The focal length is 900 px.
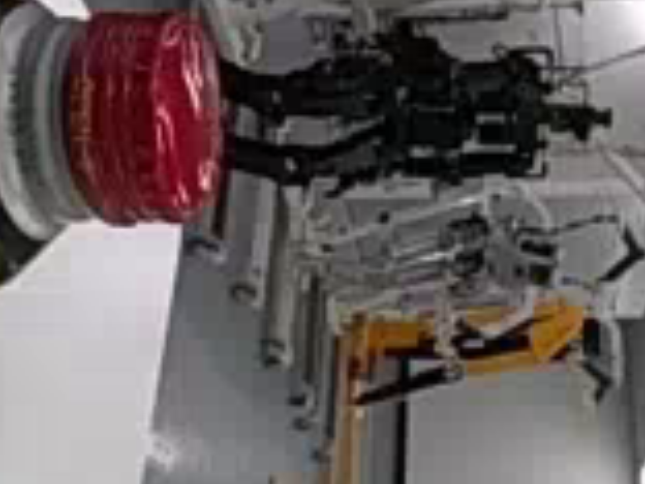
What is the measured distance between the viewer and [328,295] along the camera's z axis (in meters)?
4.874

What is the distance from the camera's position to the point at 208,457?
3213 millimetres

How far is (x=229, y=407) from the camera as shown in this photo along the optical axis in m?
3.442

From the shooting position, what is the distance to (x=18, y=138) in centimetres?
14.4

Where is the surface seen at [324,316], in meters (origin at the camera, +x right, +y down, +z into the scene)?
(0.003, 0.412, 4.976)

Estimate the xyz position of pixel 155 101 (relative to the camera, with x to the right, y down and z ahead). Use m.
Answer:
(-0.027, -0.023, 0.143)

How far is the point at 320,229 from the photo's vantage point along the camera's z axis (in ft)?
14.272

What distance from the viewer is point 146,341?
505 mm

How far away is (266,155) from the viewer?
2.760 metres

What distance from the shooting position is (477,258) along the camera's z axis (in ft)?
12.384

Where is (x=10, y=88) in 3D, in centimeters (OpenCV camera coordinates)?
(-5.1, -2.5, 14.4)

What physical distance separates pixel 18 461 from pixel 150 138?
0.843 feet

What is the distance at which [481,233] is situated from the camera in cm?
369.6
